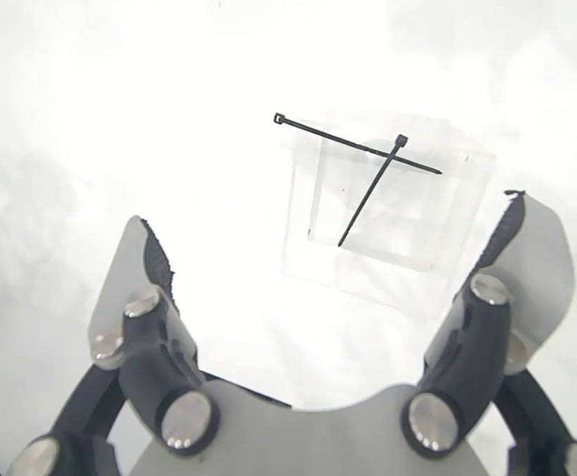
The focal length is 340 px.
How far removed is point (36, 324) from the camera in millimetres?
1992

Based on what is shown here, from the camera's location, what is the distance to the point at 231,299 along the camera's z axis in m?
0.277

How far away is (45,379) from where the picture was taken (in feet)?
7.472

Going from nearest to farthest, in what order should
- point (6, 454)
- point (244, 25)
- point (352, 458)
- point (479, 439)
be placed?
point (352, 458)
point (244, 25)
point (479, 439)
point (6, 454)

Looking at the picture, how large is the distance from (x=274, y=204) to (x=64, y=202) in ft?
0.682

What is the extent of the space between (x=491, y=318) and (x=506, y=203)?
13.4cm

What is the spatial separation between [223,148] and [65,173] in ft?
0.531

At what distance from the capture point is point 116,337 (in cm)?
8.3

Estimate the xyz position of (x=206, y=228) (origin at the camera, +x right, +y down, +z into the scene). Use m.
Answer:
(-0.059, -0.010, 0.256)

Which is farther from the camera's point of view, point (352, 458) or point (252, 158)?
point (252, 158)

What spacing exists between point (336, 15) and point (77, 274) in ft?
1.085

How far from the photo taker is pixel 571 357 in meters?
0.193

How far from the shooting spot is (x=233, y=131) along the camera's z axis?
0.211 m

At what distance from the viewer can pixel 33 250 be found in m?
0.350

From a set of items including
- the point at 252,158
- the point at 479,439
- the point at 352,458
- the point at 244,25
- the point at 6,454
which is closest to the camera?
the point at 352,458

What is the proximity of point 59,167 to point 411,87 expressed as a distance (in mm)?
291

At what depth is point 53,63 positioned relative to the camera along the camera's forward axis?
0.242 meters

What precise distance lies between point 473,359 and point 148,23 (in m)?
0.247

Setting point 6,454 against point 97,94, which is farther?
point 6,454

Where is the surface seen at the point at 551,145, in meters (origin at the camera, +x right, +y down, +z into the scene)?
(0.138, -0.048, 0.148)

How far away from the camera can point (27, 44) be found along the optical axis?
242 millimetres

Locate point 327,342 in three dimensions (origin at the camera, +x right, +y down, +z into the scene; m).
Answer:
(0.034, 0.079, 0.258)

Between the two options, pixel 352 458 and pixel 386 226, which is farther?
pixel 386 226
